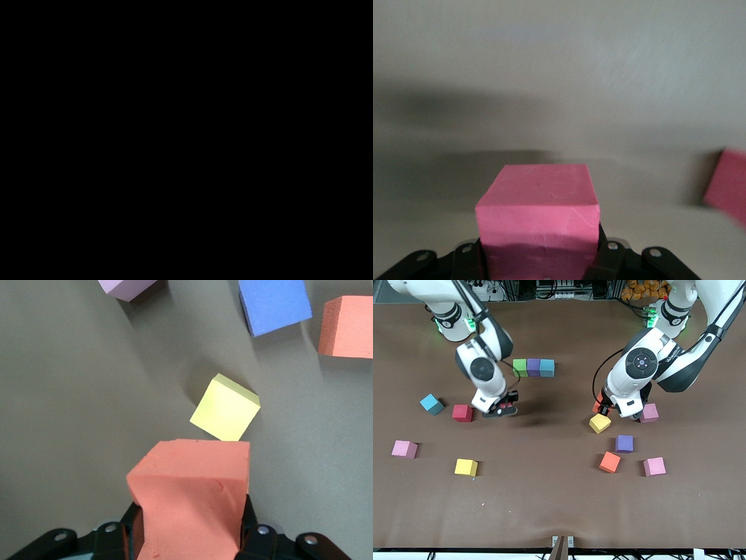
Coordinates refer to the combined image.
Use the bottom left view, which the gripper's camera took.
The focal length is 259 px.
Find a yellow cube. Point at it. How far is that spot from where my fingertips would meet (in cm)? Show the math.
Where the fingertips would meet: at (193, 514), depth ≈ 16.4 cm
Yellow cube: at (224, 409), depth ≈ 30.1 cm
Forward = object depth - fingertip depth = 30.1 - 16.4 = 13.7 cm
Right of the fingertips ≈ 2.8 cm
Down from the fingertips ≈ -7.1 cm
Total distance = √(forward² + right² + down²) = √(13.7² + 2.8² + (-7.1)²) = 15.7 cm
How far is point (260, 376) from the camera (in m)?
0.344
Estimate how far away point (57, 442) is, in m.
0.416
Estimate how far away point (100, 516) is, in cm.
44.7
